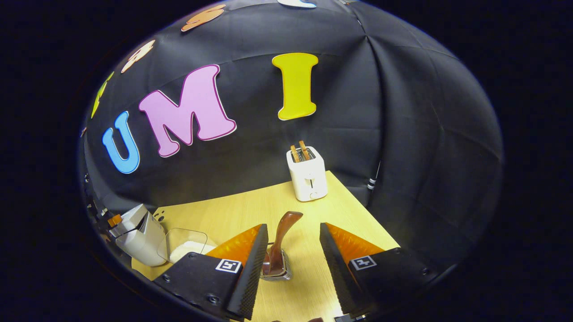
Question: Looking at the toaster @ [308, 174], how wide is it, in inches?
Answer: 4.5 inches

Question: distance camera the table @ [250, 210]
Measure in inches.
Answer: 20.6 inches

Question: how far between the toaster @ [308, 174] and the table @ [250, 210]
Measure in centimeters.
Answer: 27.7 centimeters

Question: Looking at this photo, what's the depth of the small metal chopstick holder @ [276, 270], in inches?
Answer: 7.8 inches

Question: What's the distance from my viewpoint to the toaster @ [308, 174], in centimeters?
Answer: 44.8 centimeters

